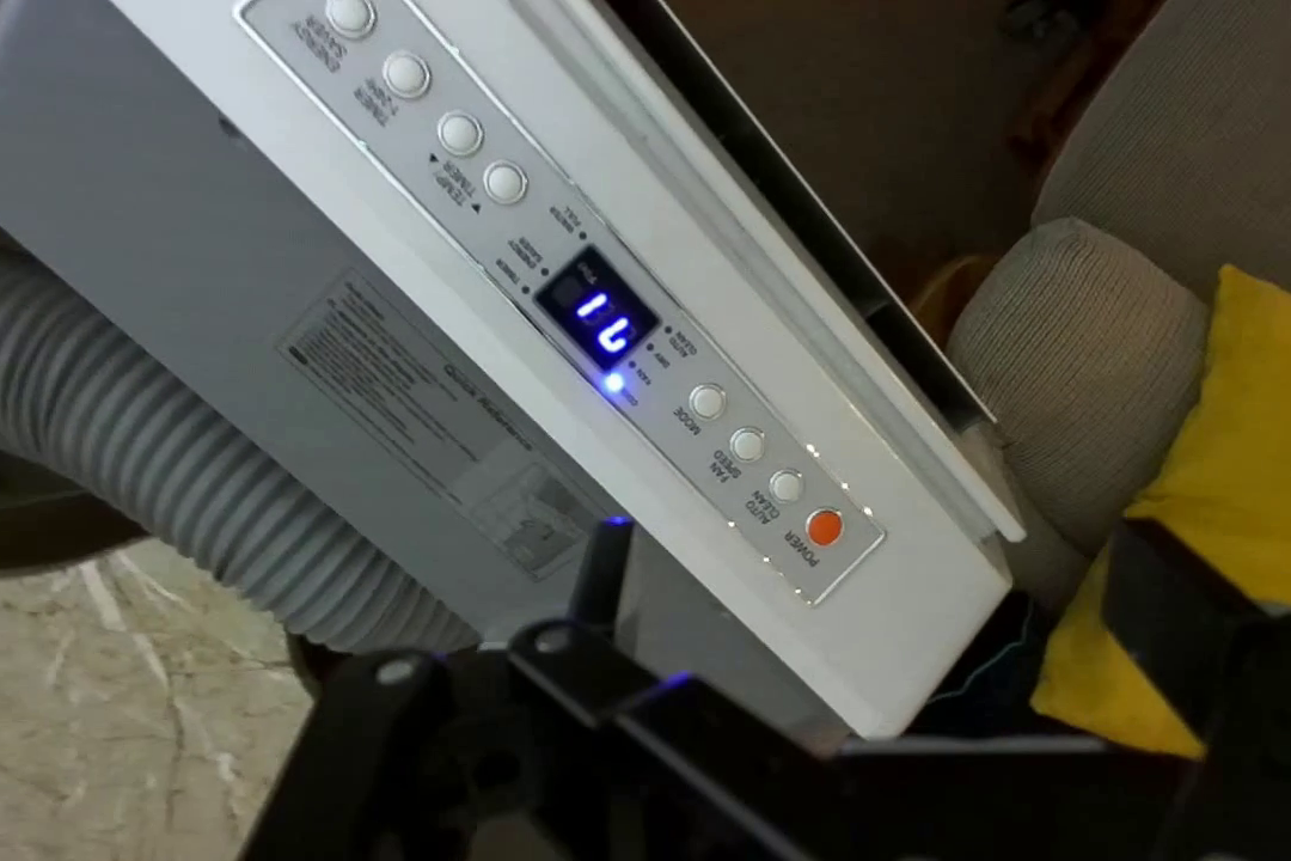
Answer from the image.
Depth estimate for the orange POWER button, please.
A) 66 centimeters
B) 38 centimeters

B

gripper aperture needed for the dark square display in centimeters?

4 centimeters.

